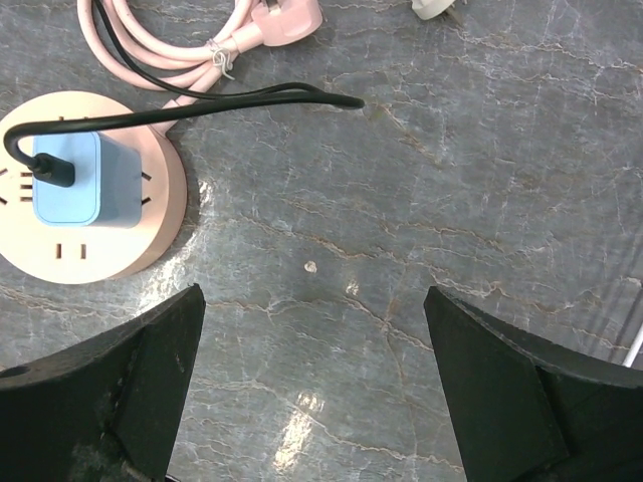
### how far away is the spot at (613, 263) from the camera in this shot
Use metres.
0.235 m.

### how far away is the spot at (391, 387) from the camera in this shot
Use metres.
0.233 m.

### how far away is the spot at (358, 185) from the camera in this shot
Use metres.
0.233 m.

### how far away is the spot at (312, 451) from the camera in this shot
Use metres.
0.232 m.

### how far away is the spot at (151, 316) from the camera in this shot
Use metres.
0.112 m.

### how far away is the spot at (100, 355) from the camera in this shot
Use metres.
0.084 m.

